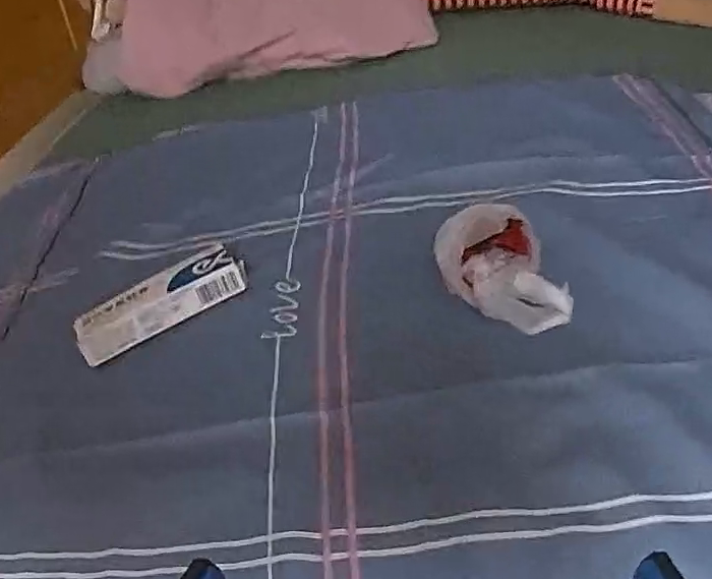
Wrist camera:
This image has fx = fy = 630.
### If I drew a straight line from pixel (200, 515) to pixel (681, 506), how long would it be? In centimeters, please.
26.0

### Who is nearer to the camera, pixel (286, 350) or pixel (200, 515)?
pixel (200, 515)

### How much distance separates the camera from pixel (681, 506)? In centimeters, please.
27.1

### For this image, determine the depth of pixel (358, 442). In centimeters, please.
34.6

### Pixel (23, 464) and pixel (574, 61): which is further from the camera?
pixel (574, 61)

